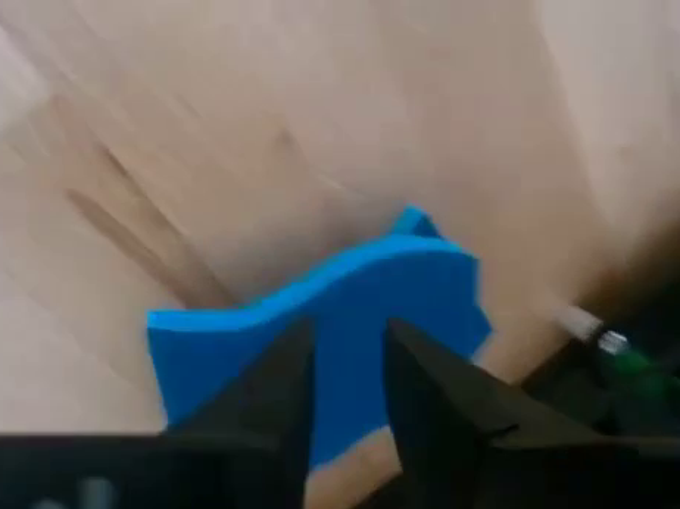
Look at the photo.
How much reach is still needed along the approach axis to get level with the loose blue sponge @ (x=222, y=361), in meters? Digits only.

0.029

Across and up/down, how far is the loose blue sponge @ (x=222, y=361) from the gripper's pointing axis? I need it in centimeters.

left: 3.6; down: 2.4

